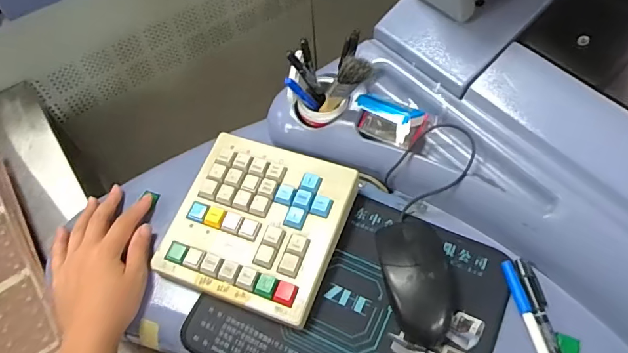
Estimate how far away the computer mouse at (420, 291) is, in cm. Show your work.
Edges: (402, 221), (435, 346)
True size ≈ 11.7 cm
Size in pixels = sqrt((435 - 402)^2 + (346 - 221)^2) = 129 px
Focal length ≈ 460 px
Distance from the camera = focal length * true size / size in pixels = 460 * 11.7 / 129 = 41.7 cm
